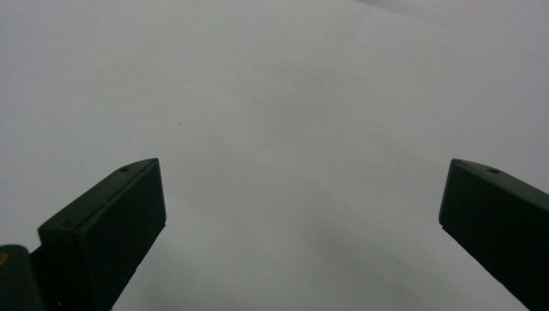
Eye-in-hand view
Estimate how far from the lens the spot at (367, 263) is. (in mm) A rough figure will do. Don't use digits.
One hundred forty-five millimetres.
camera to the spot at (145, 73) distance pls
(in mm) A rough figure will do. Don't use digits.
Two hundred five millimetres.
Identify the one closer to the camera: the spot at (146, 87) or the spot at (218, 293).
The spot at (218, 293).
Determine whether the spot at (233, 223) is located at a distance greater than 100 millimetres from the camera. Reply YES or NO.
YES.
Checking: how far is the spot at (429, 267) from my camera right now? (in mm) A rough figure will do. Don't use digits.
One hundred forty-three millimetres.
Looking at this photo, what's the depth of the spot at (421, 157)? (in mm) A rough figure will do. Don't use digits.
One hundred sixty-five millimetres.
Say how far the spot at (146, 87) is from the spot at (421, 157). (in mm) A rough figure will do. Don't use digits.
One hundred eighty-seven millimetres.
